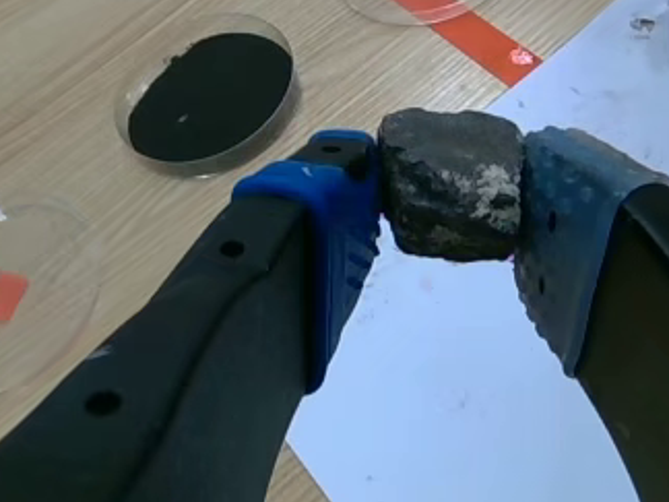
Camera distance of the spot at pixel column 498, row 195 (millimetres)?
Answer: About 143 millimetres
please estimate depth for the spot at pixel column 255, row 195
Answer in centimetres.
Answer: About 11.9 centimetres
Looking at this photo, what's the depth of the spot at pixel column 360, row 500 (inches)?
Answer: About 11.0 inches
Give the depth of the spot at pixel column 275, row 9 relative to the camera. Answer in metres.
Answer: About 0.402 metres
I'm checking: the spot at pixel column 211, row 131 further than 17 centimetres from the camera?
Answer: Yes
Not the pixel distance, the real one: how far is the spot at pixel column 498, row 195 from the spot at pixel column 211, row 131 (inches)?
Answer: About 9.7 inches
